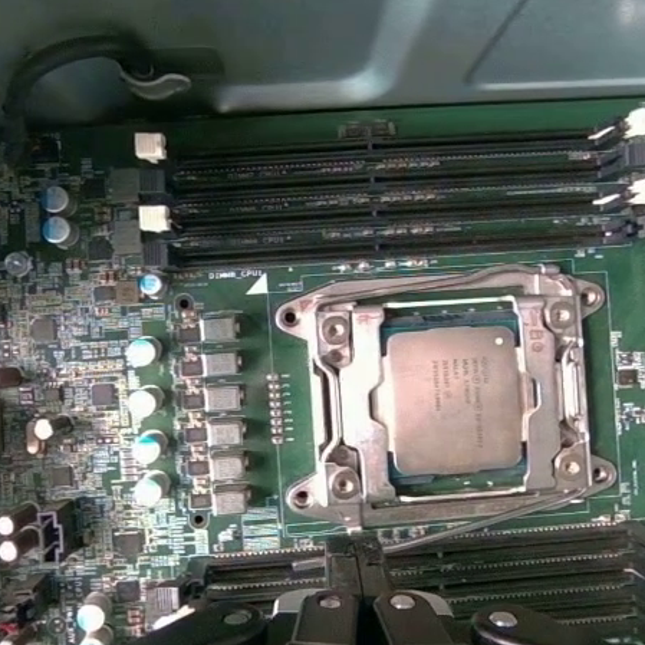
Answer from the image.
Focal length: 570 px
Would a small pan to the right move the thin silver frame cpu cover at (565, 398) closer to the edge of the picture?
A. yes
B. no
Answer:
B. no
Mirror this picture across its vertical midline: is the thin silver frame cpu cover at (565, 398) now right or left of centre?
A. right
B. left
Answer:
B. left
